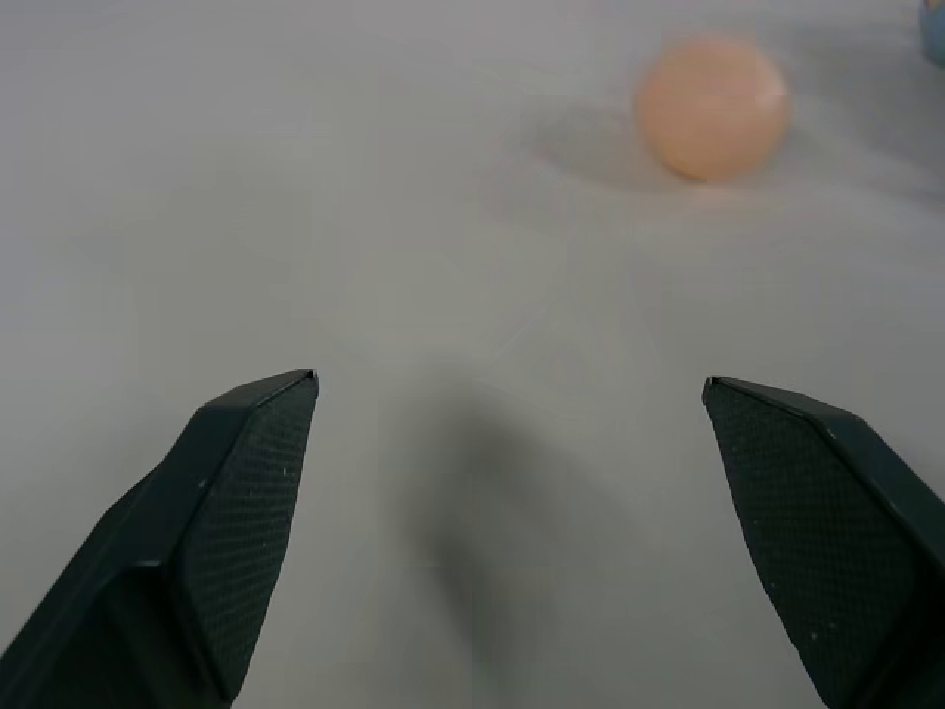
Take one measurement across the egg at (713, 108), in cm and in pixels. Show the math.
Actual span ~ 4.7 cm
Endpoints: (634, 108), (789, 108)
Apparent span = 789 - 634 = 155 px
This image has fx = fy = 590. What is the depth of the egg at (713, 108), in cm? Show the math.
Distance from the camera = focal length * actual span / apparent span = 590 * 4.7 / 155 = 17.9 cm
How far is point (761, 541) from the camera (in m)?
0.083
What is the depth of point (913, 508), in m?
0.061
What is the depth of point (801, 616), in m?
0.073
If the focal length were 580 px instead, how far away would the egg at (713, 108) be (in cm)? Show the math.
Distance from the camera = focal length * actual span / apparent span = 580 * 4.7 / 155 = 17.6 cm
